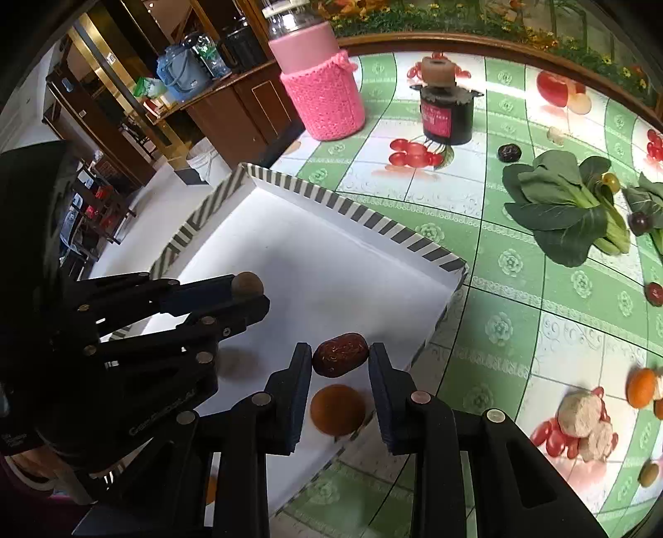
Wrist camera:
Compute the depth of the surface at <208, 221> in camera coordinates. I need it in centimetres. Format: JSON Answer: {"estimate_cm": 22.5}
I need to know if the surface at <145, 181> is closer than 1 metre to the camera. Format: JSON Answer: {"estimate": false}
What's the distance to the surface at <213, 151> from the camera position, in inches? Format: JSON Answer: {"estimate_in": 53.6}
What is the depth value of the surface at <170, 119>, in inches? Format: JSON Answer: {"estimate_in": 46.4}
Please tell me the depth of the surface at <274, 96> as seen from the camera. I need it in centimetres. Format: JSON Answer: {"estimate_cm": 97.7}
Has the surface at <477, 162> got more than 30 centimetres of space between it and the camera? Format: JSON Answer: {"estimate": false}
